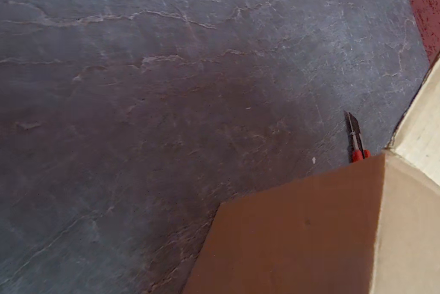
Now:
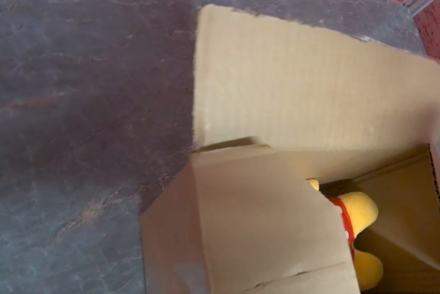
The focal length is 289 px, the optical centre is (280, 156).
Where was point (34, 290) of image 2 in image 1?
out of view
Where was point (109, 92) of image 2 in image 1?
[53, 177]
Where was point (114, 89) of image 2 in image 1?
[62, 171]
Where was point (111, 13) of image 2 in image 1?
[42, 43]
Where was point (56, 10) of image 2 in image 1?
out of view
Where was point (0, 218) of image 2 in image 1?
out of view
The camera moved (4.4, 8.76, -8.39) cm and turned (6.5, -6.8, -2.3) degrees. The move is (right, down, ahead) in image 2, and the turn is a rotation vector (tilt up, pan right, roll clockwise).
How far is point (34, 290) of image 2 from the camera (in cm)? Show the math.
In image 1: out of view, so can't triangulate
Depth ≈ 21.3 cm
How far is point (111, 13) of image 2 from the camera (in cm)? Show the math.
In image 1: (42, 43)
Lens distortion: small, but non-square pixels can throw off triangulation
Depth ≈ 30.7 cm
